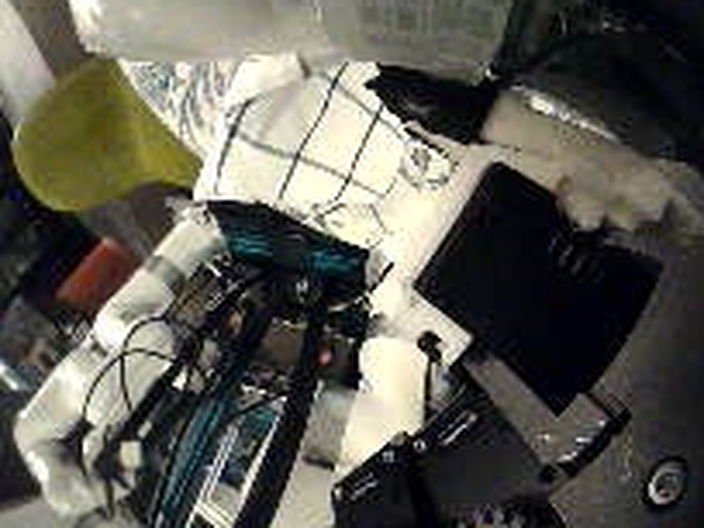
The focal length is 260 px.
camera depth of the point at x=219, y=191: 16.4 centimeters
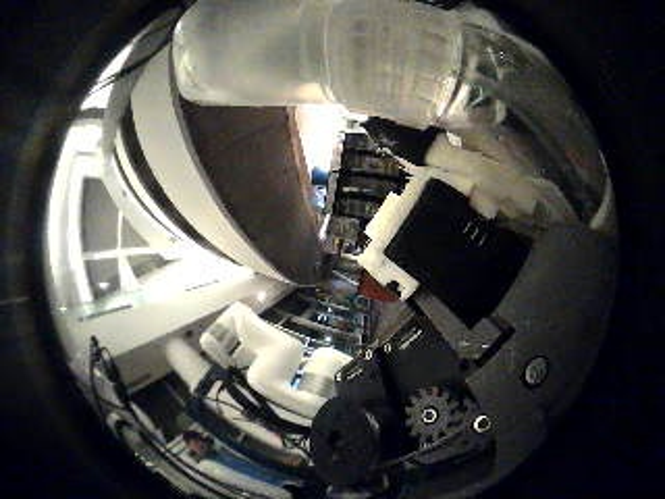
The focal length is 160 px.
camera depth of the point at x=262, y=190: 201.4 centimeters
